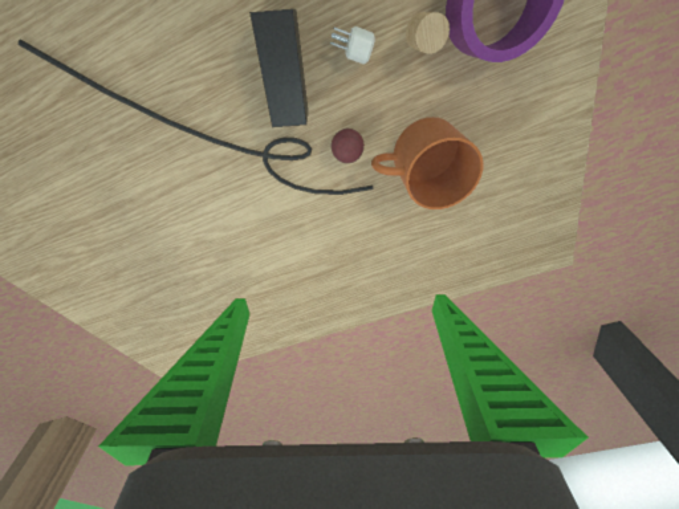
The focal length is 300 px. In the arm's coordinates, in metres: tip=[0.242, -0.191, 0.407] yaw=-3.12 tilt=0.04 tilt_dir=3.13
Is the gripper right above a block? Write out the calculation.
Block: at (281, 65)
Where the gripper would land: (327, 115)
Error right in the picture ≈ -0.044 m
Error up in the picture ≈ 0.061 m
Picture right, in the arm's axes = (cos(yaw), sin(yaw)) = (cos(-3.12), sin(-3.12)) = (-1.000, -0.022)
Picture up, in the arm's axes = (-sin(yaw), cos(yaw)) = (0.022, -1.000)
Move = error right × picture right + error up × picture up = -0.044 × (-1.000, -0.022) + 0.061 × (0.022, -1.000) = (0.045, -0.060) m
New position = tip + move = (0.242, -0.191) + (0.045, -0.060) = (0.287, -0.251) m
Distance to move = √(0.045² + (-0.060)²) = 0.075 m
Lined up (within 0.02 m)? 0.075 ≥ 0.02, so no
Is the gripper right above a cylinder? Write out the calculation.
Cylinder: at (427, 32)
Where the gripper would land: (327, 115)
Error right in the picture ≈ 0.100 m
Error up in the picture ≈ 0.084 m
Picture right, in the arm's axes = (cos(yaw), sin(yaw)) = (cos(-3.12), sin(-3.12)) = (-1.000, -0.022)
Picture up, in the arm's axes = (-sin(yaw), cos(yaw)) = (0.022, -1.000)
Move = error right × picture right + error up × picture up = 0.100 × (-1.000, -0.022) + 0.084 × (0.022, -1.000) = (-0.098, -0.086) m
New position = tip + move = (0.242, -0.191) + (-0.098, -0.086) = (0.144, -0.277) m
Distance to move = √((-0.098)² + (-0.086)²) = 0.130 m
Lined up (within 0.02 m)? 0.130 ≥ 0.02, so no
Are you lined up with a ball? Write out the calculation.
Ball: at (348, 146)
Where the gripper would land: (327, 115)
Error right in the picture ≈ 0.022 m
Error up in the picture ≈ -0.025 m
Picture right, in the arm's axes = (cos(yaw), sin(yaw)) = (cos(-3.12), sin(-3.12)) = (-1.000, -0.022)
Picture up, in the arm's axes = (-sin(yaw), cos(yaw)) = (0.022, -1.000)
Move = error right × picture right + error up × picture up = 0.022 × (-1.000, -0.022) + (-0.025) × (0.022, -1.000) = (-0.023, 0.025) m
New position = tip + move = (0.242, -0.191) + (-0.023, 0.025) = (0.219, -0.166) m
Distance to move = √((-0.023)² + 0.025²) = 0.034 m
Lined up (within 0.02 m)? 0.034 ≥ 0.02, so no
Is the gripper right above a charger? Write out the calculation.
Charger: at (356, 44)
Where the gripper would land: (327, 115)
Error right in the picture ≈ 0.032 m
Error up in the picture ≈ 0.075 m
Picture right, in the arm's axes = (cos(yaw), sin(yaw)) = (cos(-3.12), sin(-3.12)) = (-1.000, -0.022)
Picture up, in the arm's axes = (-sin(yaw), cos(yaw)) = (0.022, -1.000)
Move = error right × picture right + error up × picture up = 0.032 × (-1.000, -0.022) + 0.075 × (0.022, -1.000) = (-0.030, -0.076) m
New position = tip + move = (0.242, -0.191) + (-0.030, -0.076) = (0.212, -0.267) m
Distance to move = √((-0.030)² + (-0.076)²) = 0.082 m
Lined up (within 0.02 m)? 0.082 ≥ 0.02, so no
